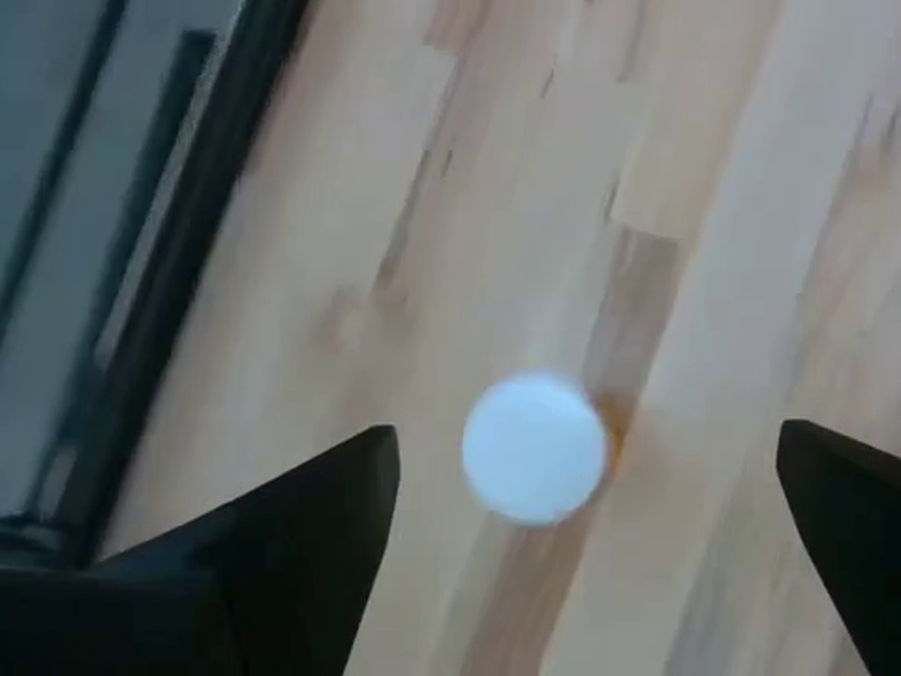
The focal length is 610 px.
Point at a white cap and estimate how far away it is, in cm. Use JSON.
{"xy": [534, 444], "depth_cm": 18.5}
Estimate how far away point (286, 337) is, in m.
0.29
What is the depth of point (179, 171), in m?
0.30
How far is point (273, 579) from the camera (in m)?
0.07
